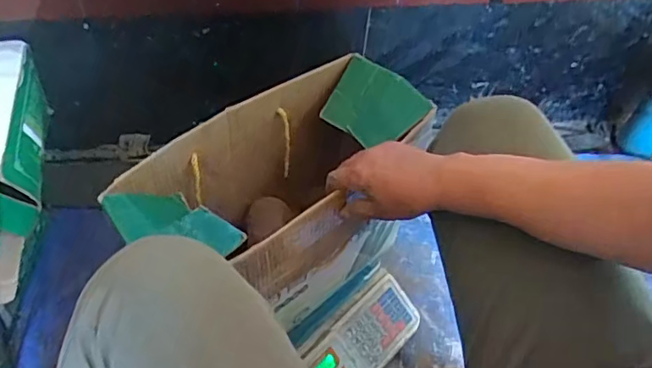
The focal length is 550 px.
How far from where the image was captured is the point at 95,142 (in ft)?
3.089

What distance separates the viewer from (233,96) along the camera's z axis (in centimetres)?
96.5

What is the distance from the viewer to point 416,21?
86.3 centimetres

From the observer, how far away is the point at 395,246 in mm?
916

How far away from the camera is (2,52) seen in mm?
756

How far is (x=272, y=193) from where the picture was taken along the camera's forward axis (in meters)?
0.737

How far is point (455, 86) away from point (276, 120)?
0.542 meters

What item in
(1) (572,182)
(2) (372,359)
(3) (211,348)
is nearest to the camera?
(3) (211,348)

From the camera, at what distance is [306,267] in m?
0.582

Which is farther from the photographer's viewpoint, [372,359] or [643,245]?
[372,359]

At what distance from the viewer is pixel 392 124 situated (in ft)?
2.413

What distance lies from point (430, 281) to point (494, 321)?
44.0 cm

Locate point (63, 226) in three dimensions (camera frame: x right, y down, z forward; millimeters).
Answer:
(-422, 69, 891)

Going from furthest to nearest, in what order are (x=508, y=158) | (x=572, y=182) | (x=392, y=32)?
(x=392, y=32) > (x=508, y=158) > (x=572, y=182)

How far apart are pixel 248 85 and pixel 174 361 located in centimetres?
67.4

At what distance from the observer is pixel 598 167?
1.424 feet

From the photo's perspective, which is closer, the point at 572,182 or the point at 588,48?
the point at 572,182

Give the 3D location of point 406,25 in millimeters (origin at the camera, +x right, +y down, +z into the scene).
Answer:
(127, -249, 869)

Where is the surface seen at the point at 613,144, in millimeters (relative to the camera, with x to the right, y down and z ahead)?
(544, -75, 1050)

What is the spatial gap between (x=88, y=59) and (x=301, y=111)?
0.370 m

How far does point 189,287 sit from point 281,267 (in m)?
0.175

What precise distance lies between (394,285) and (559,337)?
39.2 cm

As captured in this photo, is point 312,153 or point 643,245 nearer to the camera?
point 643,245
